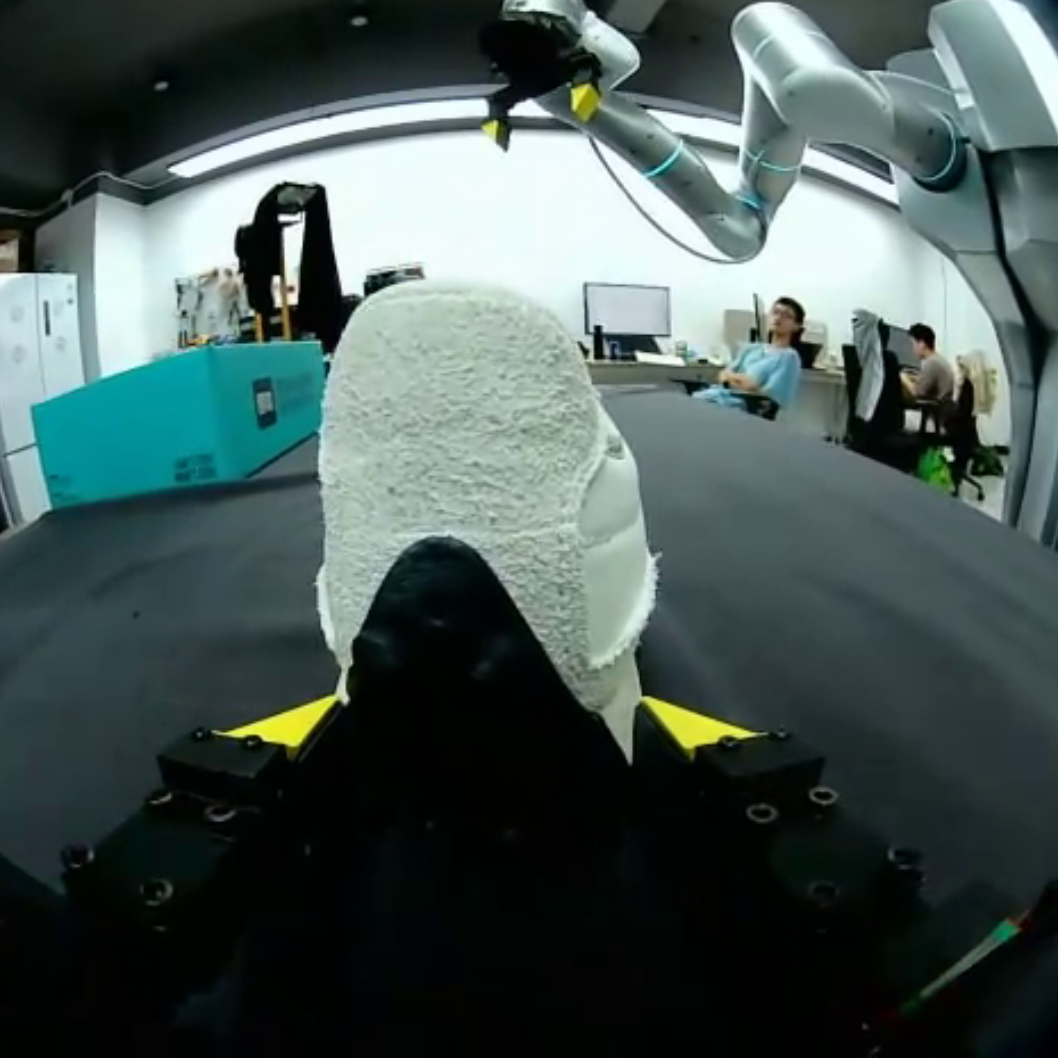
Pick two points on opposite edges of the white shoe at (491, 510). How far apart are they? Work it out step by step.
Real size ≈ 6.0 cm
Edges: (322, 485), (644, 534)
Apparent size = sqrt((644 - 322)^2 + (534 - 485)^2) = 326 px
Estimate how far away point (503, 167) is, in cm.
260.8
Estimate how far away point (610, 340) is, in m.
2.799
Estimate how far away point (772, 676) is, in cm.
13.8
